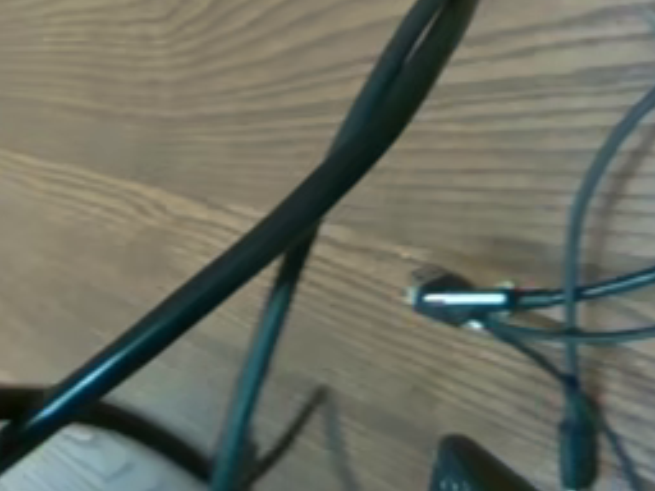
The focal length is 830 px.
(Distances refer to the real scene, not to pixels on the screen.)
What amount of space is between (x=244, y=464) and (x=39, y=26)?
1.099ft

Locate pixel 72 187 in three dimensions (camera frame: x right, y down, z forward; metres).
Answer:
(-0.168, -0.038, 0.531)

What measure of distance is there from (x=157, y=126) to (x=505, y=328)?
0.780ft

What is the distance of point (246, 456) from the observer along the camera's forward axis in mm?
430

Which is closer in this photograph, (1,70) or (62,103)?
(62,103)

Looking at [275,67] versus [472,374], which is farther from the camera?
[275,67]

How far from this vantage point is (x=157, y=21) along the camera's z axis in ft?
1.55

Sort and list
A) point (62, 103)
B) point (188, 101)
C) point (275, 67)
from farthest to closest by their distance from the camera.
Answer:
point (62, 103), point (188, 101), point (275, 67)

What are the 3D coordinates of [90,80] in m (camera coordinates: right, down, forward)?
(-0.153, -0.107, 0.517)

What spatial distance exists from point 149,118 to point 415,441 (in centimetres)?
23.7

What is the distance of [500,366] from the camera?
13.30 inches

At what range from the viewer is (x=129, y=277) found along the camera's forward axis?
491 millimetres

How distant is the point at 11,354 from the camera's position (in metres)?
0.59

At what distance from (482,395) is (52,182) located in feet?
1.10

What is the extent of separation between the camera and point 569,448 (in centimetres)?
31.6

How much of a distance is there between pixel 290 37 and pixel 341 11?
33mm

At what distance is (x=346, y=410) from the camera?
1.270ft

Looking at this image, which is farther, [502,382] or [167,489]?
[167,489]

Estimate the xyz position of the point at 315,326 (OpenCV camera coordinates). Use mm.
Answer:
(-7, 37, 398)

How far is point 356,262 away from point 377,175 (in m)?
0.04

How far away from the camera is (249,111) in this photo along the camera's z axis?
0.42 meters

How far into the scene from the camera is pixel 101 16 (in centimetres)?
51.0

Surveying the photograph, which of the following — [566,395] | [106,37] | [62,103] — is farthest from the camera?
[62,103]
